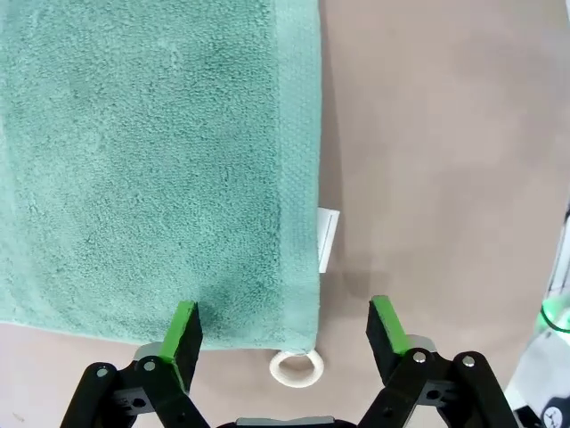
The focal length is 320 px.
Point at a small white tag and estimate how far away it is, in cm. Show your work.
Pixel: (327, 236)
Edges: (318, 262), (329, 208)
Span in the image = sqrt((329 - 318)^2 + (262 - 208)^2) = 55 px
Physical span: about 2.6 cm
Depth = focal length * physical span / span in the image = 320 * 2.6 / 55 = 15.1 cm
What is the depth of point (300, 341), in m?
0.16
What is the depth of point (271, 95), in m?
0.13
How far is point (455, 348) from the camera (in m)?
0.17
